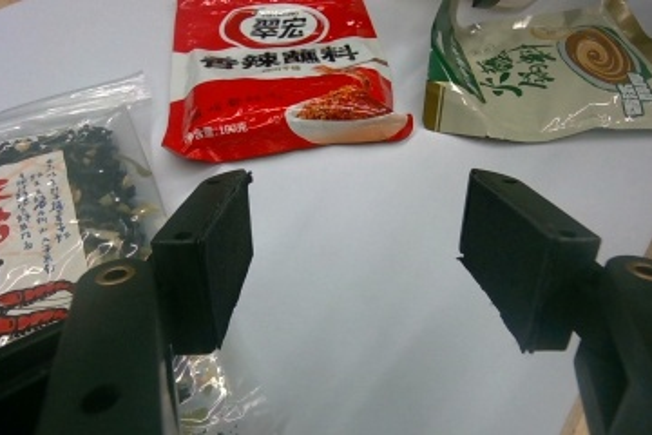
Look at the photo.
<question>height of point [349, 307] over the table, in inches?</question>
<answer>It's 0.0 inches up.</answer>
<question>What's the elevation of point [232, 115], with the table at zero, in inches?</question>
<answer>It's 0.8 inches up.</answer>
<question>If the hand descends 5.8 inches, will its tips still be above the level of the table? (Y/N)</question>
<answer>N</answer>
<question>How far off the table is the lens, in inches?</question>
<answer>The camera is at 6.7 inches.</answer>
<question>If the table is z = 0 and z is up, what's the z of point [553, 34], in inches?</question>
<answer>It's 0.6 inches up.</answer>
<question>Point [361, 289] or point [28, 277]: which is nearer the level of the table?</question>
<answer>Point [361, 289] is lower.</answer>
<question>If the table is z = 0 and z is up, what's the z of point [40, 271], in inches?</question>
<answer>Its height is 0.8 inches.</answer>
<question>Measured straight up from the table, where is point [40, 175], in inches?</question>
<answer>It's 0.7 inches up.</answer>
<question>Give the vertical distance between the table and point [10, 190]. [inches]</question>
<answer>It's 0.7 inches up.</answer>
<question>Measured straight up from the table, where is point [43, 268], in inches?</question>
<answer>Its height is 0.8 inches.</answer>
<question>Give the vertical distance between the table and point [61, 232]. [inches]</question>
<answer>Its height is 0.8 inches.</answer>
